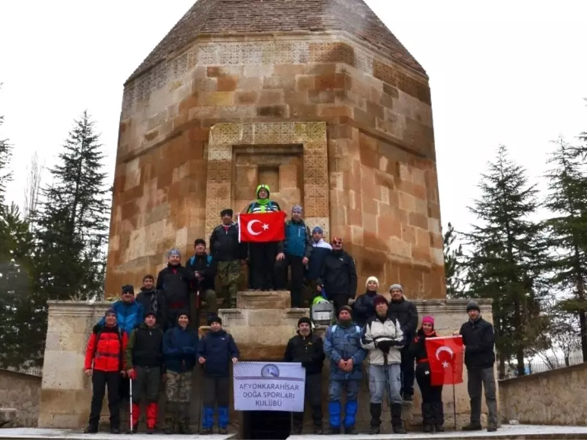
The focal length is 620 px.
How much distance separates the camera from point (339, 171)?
10995 mm

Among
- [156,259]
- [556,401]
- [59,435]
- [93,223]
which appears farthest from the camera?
[93,223]

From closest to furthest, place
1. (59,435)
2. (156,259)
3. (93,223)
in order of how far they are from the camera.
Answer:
(59,435) → (156,259) → (93,223)

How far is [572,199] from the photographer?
24520 mm

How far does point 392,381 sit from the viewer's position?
24.1 feet

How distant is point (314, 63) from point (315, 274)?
4.56m

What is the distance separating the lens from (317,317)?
26.6ft

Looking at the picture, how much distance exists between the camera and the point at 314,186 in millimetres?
10861

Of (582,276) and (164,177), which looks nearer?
(164,177)

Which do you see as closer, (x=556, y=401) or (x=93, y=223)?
(x=556, y=401)

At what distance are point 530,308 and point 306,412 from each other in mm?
18227

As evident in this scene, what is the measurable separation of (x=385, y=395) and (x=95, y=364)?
358 centimetres

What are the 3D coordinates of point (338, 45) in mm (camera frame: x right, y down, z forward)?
(850, -3270, 11667)

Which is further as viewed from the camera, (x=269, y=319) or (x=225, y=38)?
(x=225, y=38)

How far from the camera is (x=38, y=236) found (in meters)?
25.9

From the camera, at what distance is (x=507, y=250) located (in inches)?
1037

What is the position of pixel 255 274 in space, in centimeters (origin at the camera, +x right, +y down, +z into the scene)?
(-56, 80, 903)

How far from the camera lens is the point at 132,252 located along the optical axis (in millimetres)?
11779

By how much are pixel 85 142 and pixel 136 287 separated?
808 inches

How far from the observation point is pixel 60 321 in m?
8.81

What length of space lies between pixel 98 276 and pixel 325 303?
66.6 ft

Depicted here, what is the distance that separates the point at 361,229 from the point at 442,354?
3528 mm

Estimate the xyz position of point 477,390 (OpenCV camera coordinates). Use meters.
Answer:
(2.26, 2.09, 7.62)
